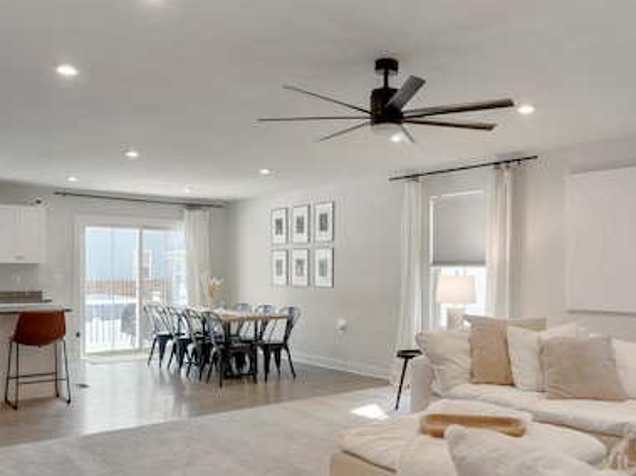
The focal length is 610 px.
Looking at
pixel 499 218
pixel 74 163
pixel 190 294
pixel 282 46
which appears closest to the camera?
pixel 282 46

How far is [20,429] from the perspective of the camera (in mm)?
5194

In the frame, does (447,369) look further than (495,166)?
No

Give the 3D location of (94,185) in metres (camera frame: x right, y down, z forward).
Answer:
(-3.08, -0.71, 9.09)

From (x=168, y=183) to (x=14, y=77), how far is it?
458 centimetres

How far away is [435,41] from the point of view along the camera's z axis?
3.33 metres

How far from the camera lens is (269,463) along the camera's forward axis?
13.4ft

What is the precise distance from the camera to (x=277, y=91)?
4.31 m

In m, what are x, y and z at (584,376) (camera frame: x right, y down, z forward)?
(1.80, 0.93, 3.92)

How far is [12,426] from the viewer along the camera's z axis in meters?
5.31

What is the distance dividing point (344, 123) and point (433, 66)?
1.45 m

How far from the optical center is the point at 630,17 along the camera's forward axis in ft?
9.57

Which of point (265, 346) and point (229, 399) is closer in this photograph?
point (229, 399)

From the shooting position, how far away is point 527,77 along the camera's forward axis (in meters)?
3.88

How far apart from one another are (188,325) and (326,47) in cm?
533

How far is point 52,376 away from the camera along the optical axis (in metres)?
6.61

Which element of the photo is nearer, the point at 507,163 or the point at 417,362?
the point at 417,362

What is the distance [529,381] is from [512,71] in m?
2.15

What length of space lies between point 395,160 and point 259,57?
332 centimetres

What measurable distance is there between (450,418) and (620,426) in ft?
4.27

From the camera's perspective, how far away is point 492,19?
9.93 feet

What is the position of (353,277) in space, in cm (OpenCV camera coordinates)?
(49, 54, 827)

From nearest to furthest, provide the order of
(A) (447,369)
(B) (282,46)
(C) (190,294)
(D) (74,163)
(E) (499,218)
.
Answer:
(B) (282,46)
(A) (447,369)
(E) (499,218)
(D) (74,163)
(C) (190,294)
